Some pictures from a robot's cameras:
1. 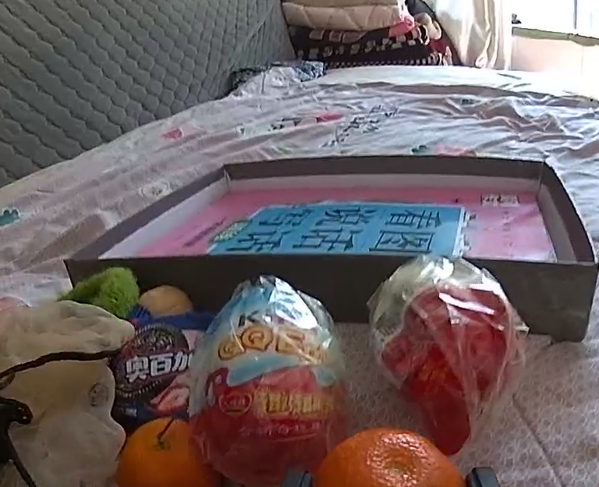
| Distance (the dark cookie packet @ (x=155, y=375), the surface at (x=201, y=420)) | 0.049 m. |
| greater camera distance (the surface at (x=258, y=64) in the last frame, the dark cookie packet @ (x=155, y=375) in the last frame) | The surface at (x=258, y=64) in the last frame. |
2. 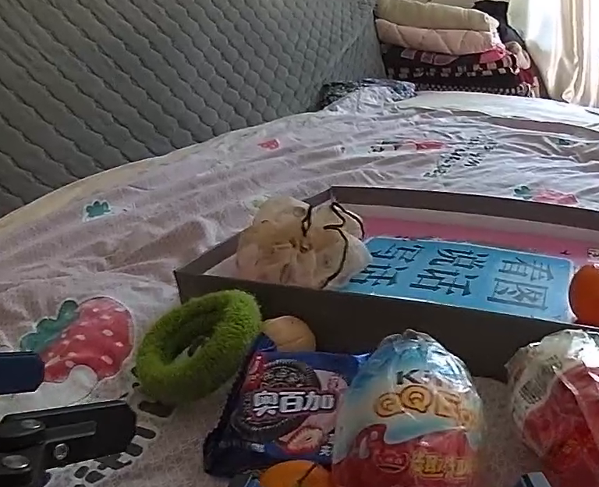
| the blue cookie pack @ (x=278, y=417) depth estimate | 0.183 m. |
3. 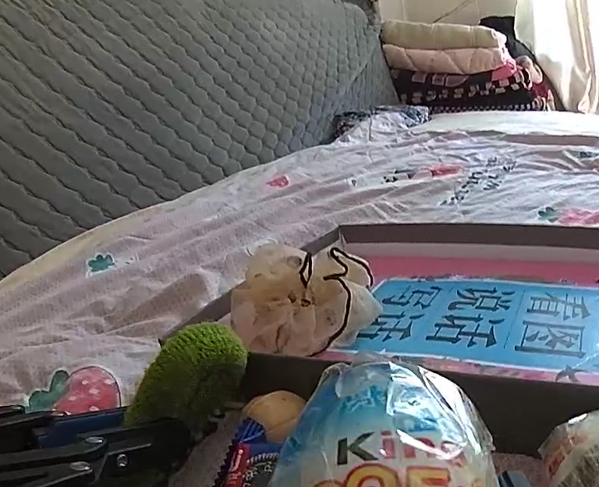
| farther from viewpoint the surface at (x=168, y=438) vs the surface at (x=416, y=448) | The surface at (x=168, y=438). |
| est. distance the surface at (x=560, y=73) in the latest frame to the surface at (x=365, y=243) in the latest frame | 2.407 m. |
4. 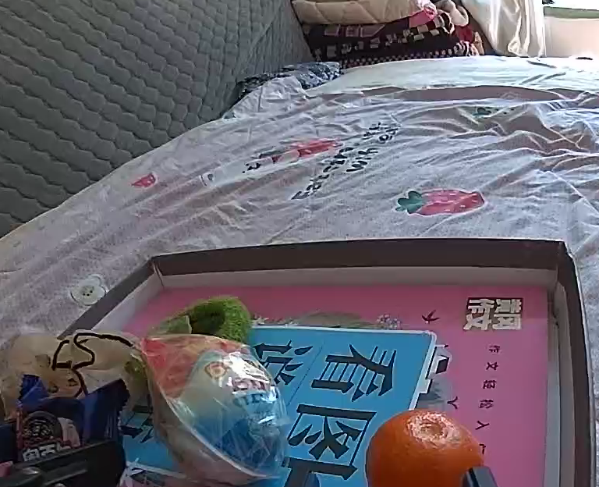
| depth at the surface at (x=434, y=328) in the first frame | 0.141 m. |
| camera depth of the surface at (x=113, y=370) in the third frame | 0.300 m. |
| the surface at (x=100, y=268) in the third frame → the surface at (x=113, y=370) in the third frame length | 0.277 m. |
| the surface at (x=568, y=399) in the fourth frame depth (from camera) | 0.159 m. |
